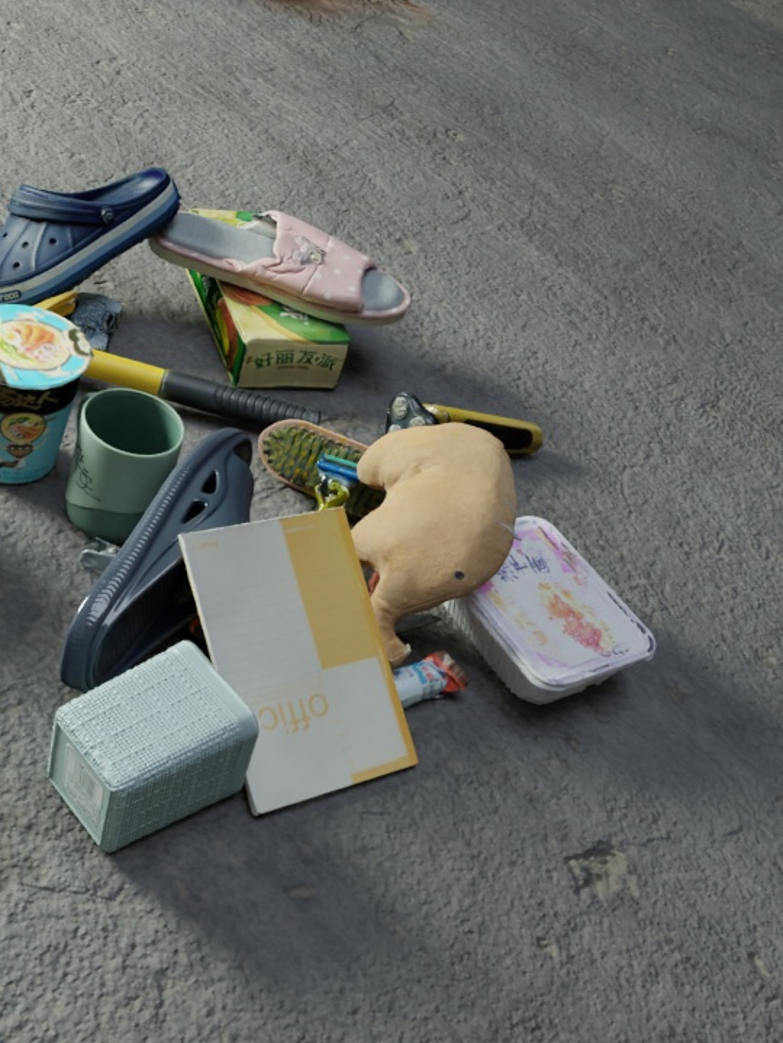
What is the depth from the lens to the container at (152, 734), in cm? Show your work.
Opposite edges: (59, 795), (241, 698)
Physical size across the line of sight ≈ 13.9 cm
Size in pixels = √((241 - 59)² + (795 - 698)²) = 206 px
Focal length ≈ 1330 px
Depth = focal length · physical size / size in pixels = 1330 · 13.9 / 206 = 89.7 cm
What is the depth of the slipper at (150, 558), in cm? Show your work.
Opposite edges: (250, 437), (71, 688)
Physical size across the line of sight ≈ 23.7 cm
Size in pixels = √((250 - 71)² + (688 - 437)²) = 308 px
Depth = focal length · physical size / size in pixels = 1330 · 23.7 / 308 = 102.3 cm
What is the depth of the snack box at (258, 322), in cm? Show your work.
Opposite edges: (229, 210), (302, 389)
Physical size across the line of sight ≈ 20.0 cm
Size in pixels = √((302 - 229)² + (389 - 210)²) = 193 px
Depth = focal length · physical size / size in pixels = 1330 · 20.0 / 193 = 137.8 cm
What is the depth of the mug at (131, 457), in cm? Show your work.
Opposite edges: (138, 390), (108, 542)
Physical size across the line of sight ≈ 12.6 cm
Size in pixels = √((138 - 108)² + (542 - 390)²) = 155 px
Depth = focal length · physical size / size in pixels = 1330 · 12.6 / 155 = 108.1 cm
